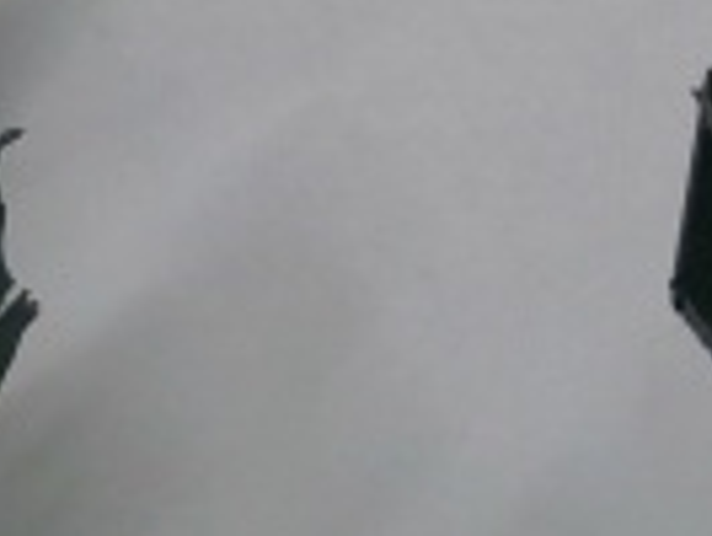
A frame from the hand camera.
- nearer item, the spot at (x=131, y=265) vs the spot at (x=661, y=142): The spot at (x=131, y=265).
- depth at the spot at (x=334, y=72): 17.5cm.
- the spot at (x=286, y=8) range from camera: 17.9cm.
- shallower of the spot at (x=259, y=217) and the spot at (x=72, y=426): The spot at (x=72, y=426).
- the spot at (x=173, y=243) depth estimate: 15.1cm.
